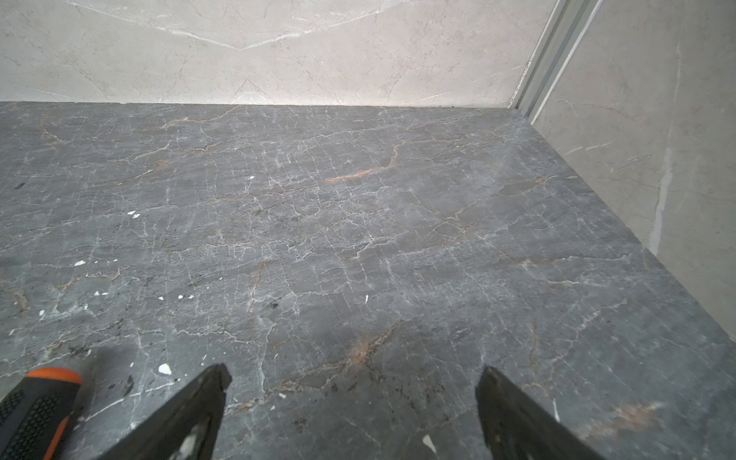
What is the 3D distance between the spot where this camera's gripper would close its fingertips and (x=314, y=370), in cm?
7.9

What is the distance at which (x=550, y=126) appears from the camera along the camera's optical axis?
0.384m

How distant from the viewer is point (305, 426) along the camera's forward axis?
143 millimetres

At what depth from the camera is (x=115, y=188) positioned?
0.257 metres

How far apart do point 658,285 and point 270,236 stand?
0.324 m

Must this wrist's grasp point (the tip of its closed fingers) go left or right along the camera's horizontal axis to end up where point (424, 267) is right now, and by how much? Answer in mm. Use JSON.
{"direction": "right", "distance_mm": 55}

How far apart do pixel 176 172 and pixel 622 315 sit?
0.418m

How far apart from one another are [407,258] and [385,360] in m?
0.078

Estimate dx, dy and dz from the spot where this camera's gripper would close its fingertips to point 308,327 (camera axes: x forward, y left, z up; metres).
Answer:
(0.083, 0.033, -0.014)

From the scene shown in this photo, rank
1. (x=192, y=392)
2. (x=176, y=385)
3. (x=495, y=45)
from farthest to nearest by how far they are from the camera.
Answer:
(x=495, y=45) → (x=176, y=385) → (x=192, y=392)

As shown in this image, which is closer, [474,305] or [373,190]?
[474,305]

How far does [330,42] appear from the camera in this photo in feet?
1.152

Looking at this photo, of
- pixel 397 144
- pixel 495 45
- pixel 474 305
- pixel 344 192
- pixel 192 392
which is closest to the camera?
pixel 192 392

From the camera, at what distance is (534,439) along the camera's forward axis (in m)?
0.071

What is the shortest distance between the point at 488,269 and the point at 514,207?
0.087 metres

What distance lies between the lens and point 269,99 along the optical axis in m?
0.386

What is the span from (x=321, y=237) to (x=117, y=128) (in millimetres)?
322

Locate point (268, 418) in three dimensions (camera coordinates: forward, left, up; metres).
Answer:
(0.145, 0.050, -0.101)

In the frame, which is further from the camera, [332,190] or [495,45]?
[495,45]

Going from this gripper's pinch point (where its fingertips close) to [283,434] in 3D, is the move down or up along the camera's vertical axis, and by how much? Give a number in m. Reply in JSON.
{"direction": "down", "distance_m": 0.056}

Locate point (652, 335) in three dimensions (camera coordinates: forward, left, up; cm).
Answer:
(18.2, -20.8, -7.2)

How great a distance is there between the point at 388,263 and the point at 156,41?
1.329ft

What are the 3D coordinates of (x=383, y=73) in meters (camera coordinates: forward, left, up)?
(0.379, -0.037, 0.211)

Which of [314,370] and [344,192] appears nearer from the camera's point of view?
[314,370]

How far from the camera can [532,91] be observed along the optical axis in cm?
39.7

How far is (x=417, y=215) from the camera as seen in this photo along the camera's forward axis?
0.817ft

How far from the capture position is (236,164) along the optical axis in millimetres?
290
